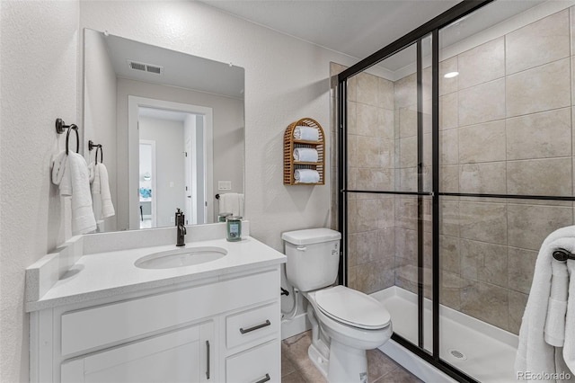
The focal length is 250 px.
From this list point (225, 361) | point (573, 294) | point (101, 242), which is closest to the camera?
point (573, 294)

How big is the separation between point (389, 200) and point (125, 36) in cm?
208

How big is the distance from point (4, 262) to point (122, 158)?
848 mm

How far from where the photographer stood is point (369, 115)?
2109mm

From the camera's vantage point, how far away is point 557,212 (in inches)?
55.2

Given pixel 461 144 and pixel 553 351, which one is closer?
pixel 553 351

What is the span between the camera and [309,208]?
203 centimetres

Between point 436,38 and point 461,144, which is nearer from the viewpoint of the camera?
point 436,38

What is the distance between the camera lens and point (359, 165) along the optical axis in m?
2.09

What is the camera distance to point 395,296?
2.08 m

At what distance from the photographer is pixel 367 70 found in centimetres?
196

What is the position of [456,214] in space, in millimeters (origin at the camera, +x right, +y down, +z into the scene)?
(1162, 157, 1692)

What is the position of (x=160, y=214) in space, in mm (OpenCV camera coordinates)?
(-757, 136, 1468)

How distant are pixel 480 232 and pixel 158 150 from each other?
7.21ft

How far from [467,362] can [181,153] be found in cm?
214

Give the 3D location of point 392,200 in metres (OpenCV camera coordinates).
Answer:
(0.85, 0.07, 2.00)

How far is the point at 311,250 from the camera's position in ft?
5.74

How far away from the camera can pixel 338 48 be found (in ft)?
6.93

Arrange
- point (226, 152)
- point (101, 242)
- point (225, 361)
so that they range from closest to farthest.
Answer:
point (225, 361) → point (101, 242) → point (226, 152)

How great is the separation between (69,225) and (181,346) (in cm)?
79

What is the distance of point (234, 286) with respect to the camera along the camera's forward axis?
3.62ft

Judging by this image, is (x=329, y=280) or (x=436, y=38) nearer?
(x=436, y=38)

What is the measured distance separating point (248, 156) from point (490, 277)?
6.16 feet
